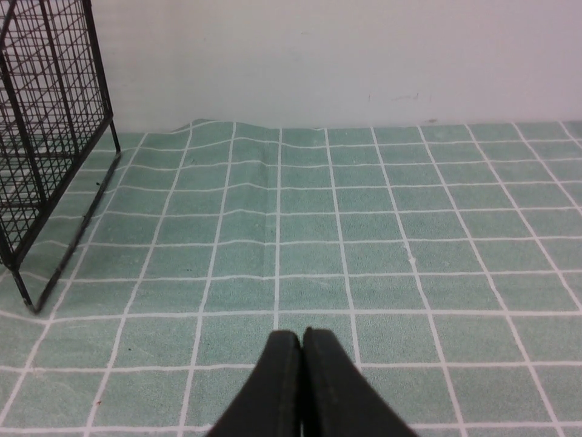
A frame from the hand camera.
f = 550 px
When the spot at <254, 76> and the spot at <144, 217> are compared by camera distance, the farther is the spot at <254, 76>.
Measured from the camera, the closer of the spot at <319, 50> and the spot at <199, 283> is the spot at <199, 283>.
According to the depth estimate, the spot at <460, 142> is 55.9 cm from the camera.
